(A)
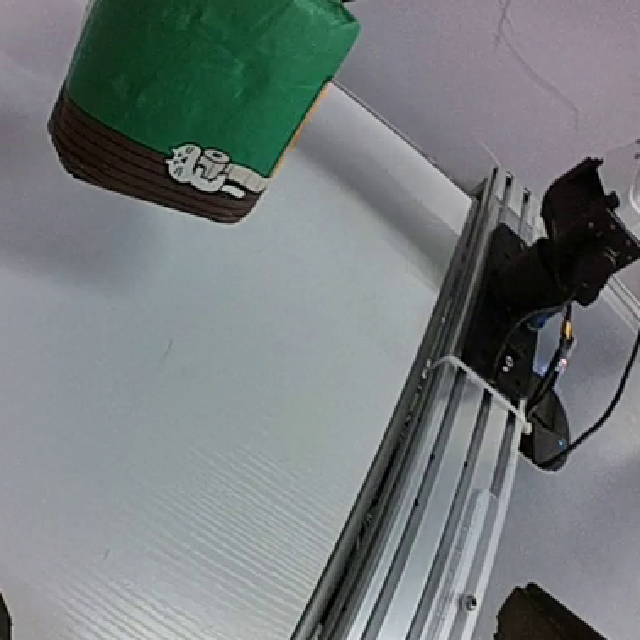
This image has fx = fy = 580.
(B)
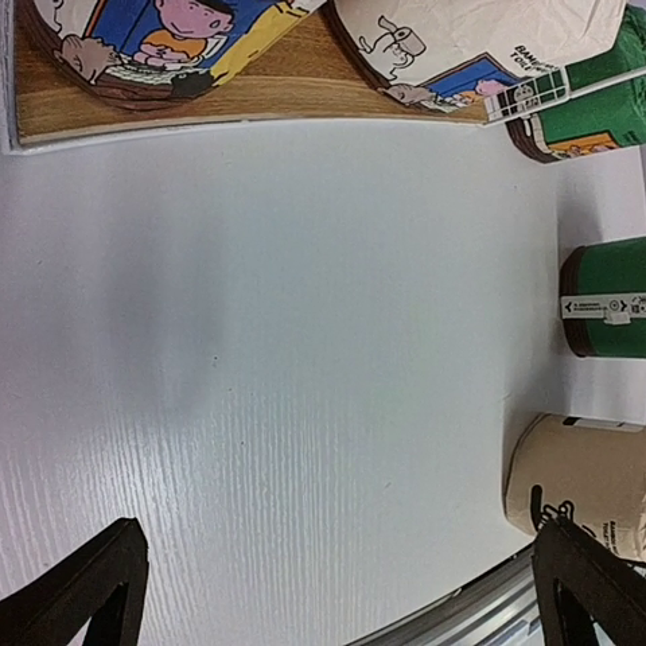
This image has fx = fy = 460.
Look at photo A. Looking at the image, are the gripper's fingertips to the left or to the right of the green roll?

right

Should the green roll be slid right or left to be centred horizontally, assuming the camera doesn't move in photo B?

left

